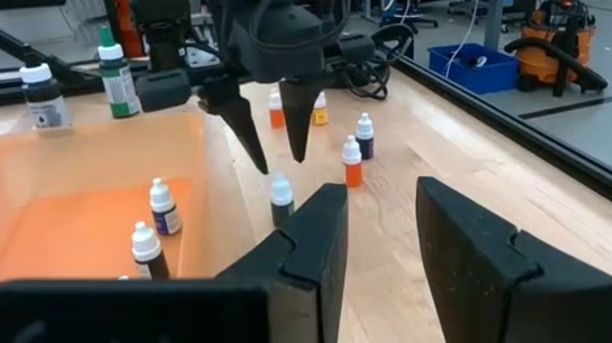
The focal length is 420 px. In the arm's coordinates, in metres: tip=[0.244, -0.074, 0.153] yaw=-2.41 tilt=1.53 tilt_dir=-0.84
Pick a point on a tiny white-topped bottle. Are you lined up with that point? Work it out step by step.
Tiny white-topped bottle: at (281, 194)
Spot straight below the gripper: below the picture
Error right in the picture ≈ -0.064 m
Error up in the picture ≈ 0.193 m
Picture right, in the arm's axes = (cos(yaw), sin(yaw)) = (cos(-2.41), sin(-2.41)) = (-0.744, -0.668)
Picture up, in the arm's axes = (-sin(yaw), cos(yaw)) = (0.668, -0.744)
Move = error right · picture right + error up · picture up = -0.064 · (-0.744, -0.668) + 0.193 · (0.668, -0.744) = (0.177, -0.101) m
Goal = tip + move = (0.244, -0.074) + (0.177, -0.101) = (0.421, -0.175) m
Distance to move = √(0.177² + (-0.101)²) = 0.204 m
Lined up (within 0.02 m)? 0.204 ≥ 0.02, so no
